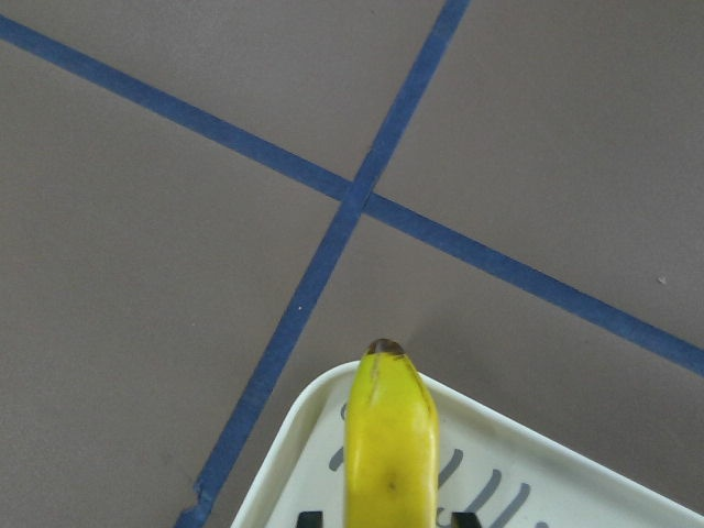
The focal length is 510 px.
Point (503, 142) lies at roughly 21.7 cm from the camera.
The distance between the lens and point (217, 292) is 21.0 cm.
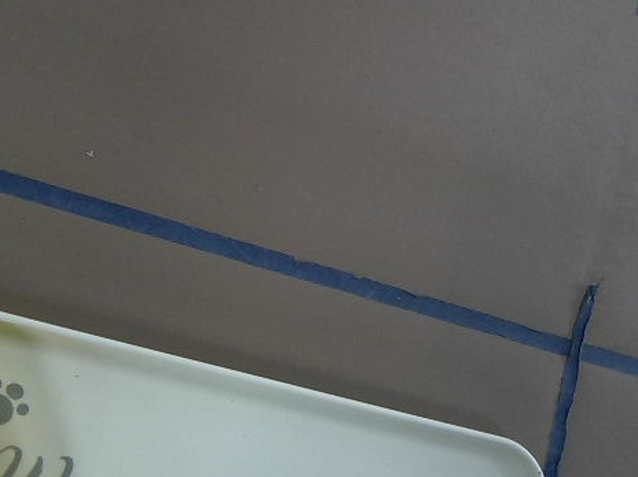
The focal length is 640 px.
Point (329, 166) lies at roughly 32.7 cm from the camera.
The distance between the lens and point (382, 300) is 32.9 cm.
